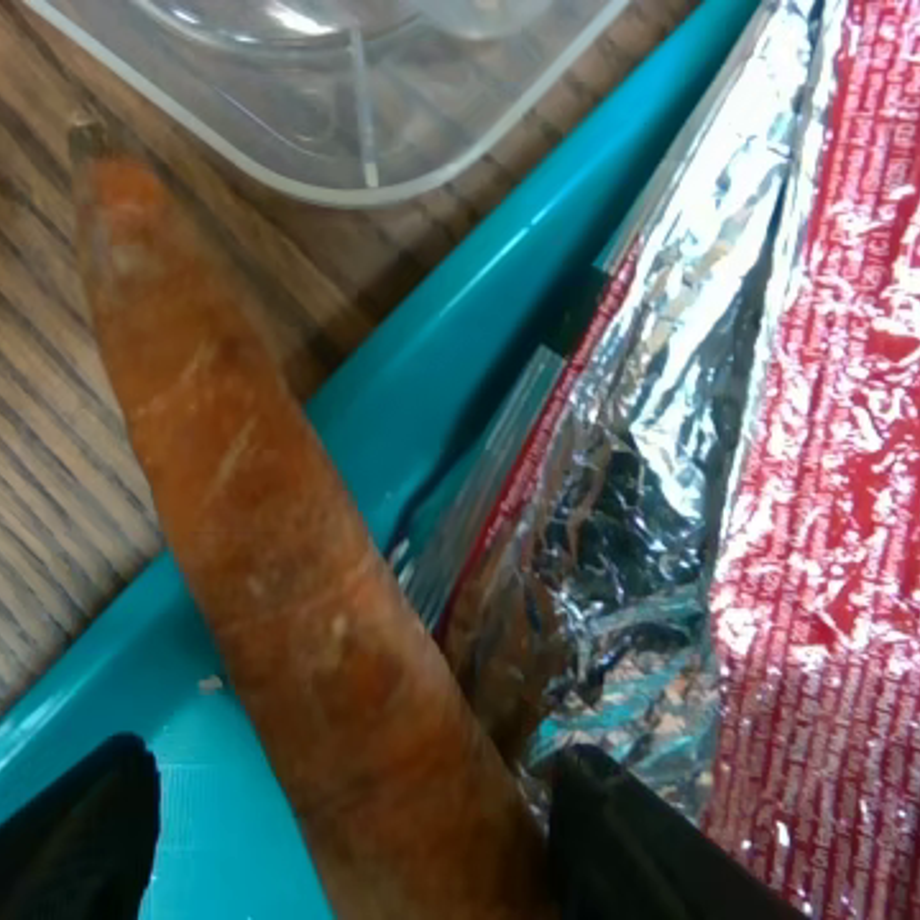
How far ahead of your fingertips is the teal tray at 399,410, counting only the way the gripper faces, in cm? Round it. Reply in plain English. Counting only the direction the gripper points, the teal tray at 399,410 is ahead of the jaw tips by 2 centimetres.
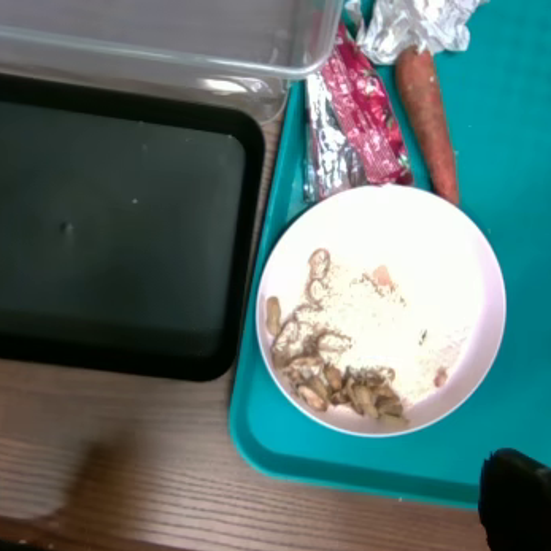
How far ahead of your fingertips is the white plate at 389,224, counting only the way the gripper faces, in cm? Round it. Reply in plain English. Counting only the direction the gripper points, the white plate at 389,224 is ahead of the jaw tips by 29 centimetres.
